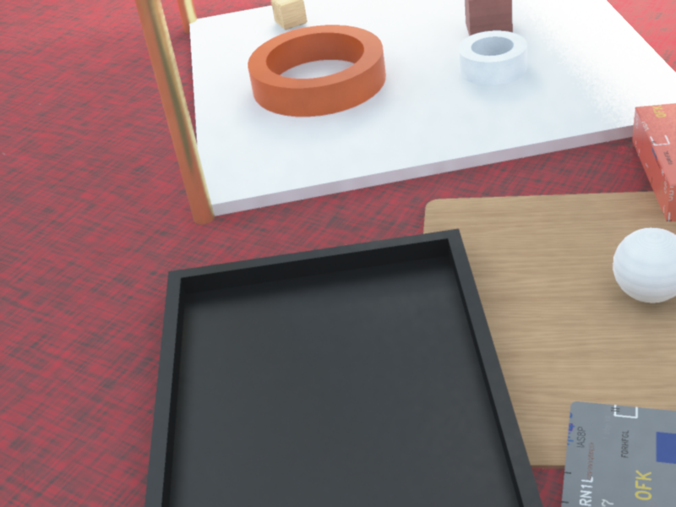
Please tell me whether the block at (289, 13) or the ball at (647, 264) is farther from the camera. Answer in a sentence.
Depth comparison of the block at (289, 13) and the ball at (647, 264): the farther is the block.

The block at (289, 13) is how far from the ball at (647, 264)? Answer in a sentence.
The vector from the ball at (647, 264) to the block at (289, 13) has a length of 443 millimetres.

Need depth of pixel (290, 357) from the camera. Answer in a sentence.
From the lens, pixel (290, 357) is about 515 millimetres away.

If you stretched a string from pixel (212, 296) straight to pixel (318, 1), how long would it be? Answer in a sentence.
The straight-line distance between pixel (212, 296) and pixel (318, 1) is 405 millimetres.

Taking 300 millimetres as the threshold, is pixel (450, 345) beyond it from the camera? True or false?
True.

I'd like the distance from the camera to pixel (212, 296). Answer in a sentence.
Seen from the camera, pixel (212, 296) lies at a depth of 564 millimetres.

